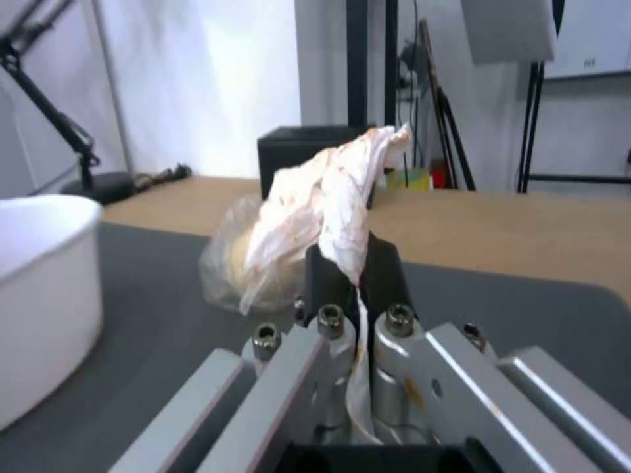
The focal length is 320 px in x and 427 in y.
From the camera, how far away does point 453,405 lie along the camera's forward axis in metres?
0.073

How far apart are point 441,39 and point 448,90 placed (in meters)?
0.282

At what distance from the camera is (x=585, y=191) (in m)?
2.349

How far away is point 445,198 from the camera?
56.1 centimetres

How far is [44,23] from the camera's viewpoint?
63.8 centimetres

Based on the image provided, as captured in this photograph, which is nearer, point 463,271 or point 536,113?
point 463,271

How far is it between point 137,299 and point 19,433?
141 mm

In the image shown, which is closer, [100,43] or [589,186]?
[100,43]

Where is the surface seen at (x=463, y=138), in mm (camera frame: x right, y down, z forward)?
(1154, -582, 2528)

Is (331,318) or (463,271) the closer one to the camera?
(331,318)

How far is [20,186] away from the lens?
3.168 feet

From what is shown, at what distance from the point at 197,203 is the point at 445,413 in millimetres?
623

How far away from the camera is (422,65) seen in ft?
7.734

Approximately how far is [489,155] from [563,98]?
0.533 m

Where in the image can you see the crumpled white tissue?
(328, 197)

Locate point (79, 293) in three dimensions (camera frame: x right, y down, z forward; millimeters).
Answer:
(-206, 37, 276)

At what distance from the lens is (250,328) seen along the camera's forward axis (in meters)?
0.310

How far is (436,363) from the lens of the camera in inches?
3.06
